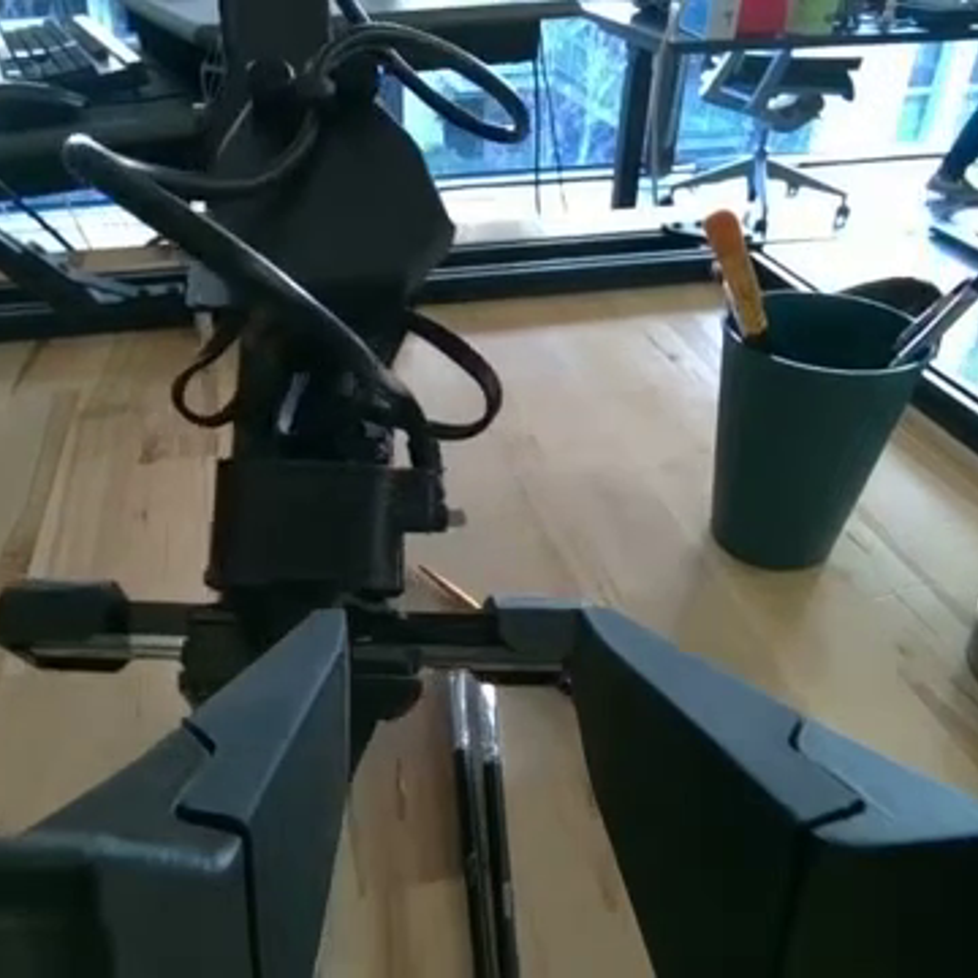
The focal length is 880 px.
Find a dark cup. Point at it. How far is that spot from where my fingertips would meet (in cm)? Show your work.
Where the fingertips would meet: at (478, 638), depth ≈ 10.9 cm
Dark cup: at (813, 389), depth ≈ 33.8 cm
Ahead = object depth - fingertip depth = 33.8 - 10.9 = 22.9 cm
Right of the fingertips ≈ 15.1 cm
Down from the fingertips ≈ -5.7 cm
Distance = √(ahead² + right² + down²) = √(22.9² + 15.1² + (-5.7)²) = 28.0 cm
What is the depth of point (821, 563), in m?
0.403
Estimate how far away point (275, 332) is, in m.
0.241
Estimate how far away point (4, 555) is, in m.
0.420
